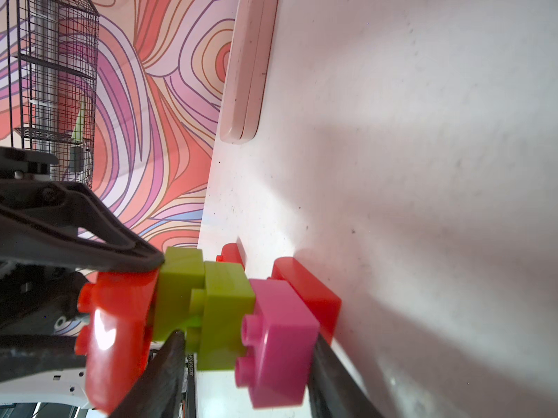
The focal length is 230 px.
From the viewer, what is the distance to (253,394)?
8.1 cm

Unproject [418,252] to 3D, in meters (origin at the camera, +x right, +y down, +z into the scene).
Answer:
(0.043, 0.013, 0.080)

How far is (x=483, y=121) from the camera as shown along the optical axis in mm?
66

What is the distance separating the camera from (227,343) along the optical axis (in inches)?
3.49

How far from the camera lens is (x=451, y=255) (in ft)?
0.233

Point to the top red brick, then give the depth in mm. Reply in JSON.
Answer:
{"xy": [120, 337], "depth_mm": 69}

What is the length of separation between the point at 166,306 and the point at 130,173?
23.22 inches

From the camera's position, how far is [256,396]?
80 mm

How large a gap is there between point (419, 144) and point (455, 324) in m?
0.050

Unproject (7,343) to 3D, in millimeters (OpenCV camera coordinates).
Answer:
(-114, 53, 84)

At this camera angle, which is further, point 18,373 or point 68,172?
point 68,172

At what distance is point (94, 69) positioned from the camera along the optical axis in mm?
467

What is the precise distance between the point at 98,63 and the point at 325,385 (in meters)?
0.688

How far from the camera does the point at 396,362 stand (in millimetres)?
84

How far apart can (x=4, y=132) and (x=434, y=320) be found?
0.756 meters

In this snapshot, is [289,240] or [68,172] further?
[68,172]

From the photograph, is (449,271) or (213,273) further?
(213,273)

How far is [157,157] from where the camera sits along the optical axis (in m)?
0.573
